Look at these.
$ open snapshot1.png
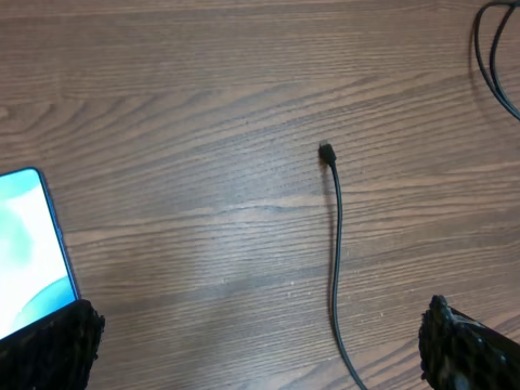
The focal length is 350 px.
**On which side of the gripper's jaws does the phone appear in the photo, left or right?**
left

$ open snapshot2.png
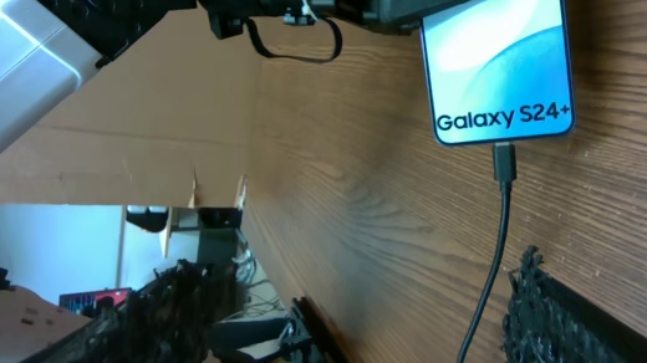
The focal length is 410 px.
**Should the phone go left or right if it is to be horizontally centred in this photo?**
left

